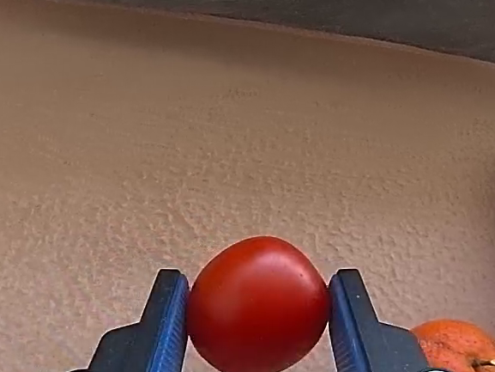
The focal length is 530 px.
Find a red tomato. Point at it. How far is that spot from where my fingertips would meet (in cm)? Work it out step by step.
Where the fingertips would meet: pixel (259, 286), depth ~ 13.1 cm
Red tomato: pixel (257, 304), depth ~ 10.6 cm
Forward = object depth - fingertip depth = 10.6 - 13.1 = -2.5 cm
Right of the fingertips ~ 0.0 cm
Down from the fingertips ~ -0.3 cm
Distance = sqrt(forward**2 + right**2 + down**2) = sqrt((-2.5)**2 + 0.0**2 + (-0.3)**2) = 2.5 cm
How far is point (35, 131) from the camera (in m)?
0.185
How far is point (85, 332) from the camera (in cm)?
14.2
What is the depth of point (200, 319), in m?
0.108
